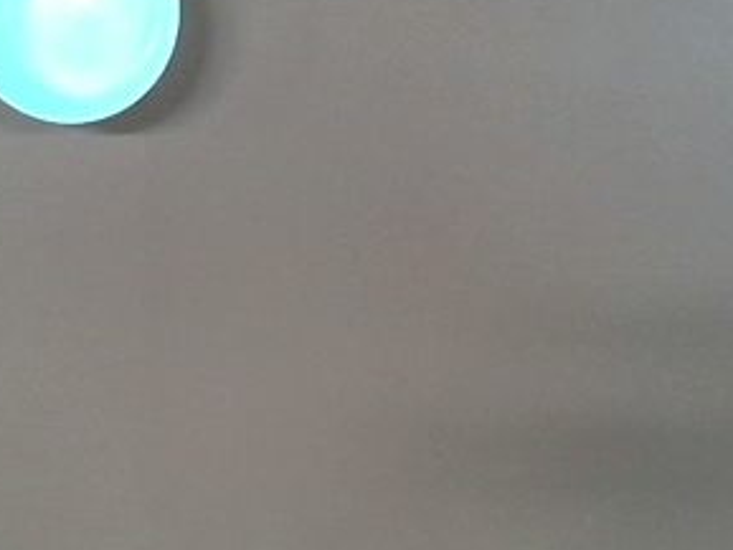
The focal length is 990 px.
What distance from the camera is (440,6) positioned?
55.8cm

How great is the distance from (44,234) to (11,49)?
0.11m

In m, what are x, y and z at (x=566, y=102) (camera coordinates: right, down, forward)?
(0.113, -0.099, 0.574)

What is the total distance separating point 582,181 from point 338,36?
6.43 inches

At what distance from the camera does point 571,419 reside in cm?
61.1

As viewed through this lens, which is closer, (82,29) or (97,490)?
(82,29)

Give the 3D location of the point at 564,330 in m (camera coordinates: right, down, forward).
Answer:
(0.115, 0.033, 0.600)

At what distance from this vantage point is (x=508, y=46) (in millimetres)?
565

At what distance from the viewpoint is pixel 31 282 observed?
571 millimetres

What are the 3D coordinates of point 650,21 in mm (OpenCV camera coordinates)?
(158, -143, 569)

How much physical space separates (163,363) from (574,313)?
0.809ft

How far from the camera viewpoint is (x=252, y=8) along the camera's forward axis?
1.807 ft

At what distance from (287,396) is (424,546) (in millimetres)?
128

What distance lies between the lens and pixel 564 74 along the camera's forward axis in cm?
57.1

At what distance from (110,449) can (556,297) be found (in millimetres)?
285

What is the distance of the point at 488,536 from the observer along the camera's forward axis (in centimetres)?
62.2

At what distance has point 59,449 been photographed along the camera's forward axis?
59.2 centimetres

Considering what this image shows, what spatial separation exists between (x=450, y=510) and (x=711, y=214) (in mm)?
235

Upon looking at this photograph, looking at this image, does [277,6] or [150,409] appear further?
[150,409]

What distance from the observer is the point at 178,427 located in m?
0.59

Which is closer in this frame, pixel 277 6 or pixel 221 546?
pixel 277 6
